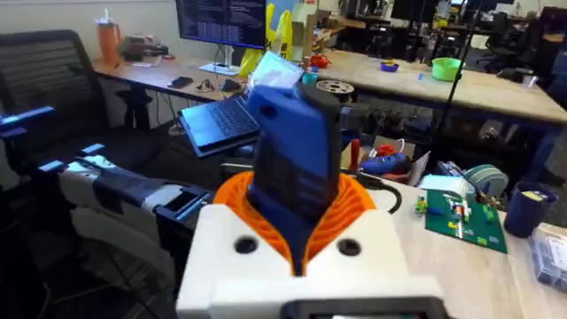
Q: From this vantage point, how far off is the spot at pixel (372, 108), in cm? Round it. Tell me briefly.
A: The depth of the spot at pixel (372, 108) is 304 centimetres.
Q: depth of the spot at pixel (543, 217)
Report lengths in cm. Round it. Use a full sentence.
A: The range from the camera to the spot at pixel (543, 217) is 68 centimetres.
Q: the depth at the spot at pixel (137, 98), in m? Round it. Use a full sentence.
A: The estimated depth of the spot at pixel (137, 98) from the camera is 2.04 metres.
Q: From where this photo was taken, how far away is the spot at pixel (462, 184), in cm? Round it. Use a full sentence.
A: From where the picture was taken, the spot at pixel (462, 184) is about 89 centimetres away.
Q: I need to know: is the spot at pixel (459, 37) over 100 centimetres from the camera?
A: Yes
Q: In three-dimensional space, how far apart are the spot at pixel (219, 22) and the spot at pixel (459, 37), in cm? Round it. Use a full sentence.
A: Taking depth into account, the spot at pixel (219, 22) and the spot at pixel (459, 37) are 209 centimetres apart.
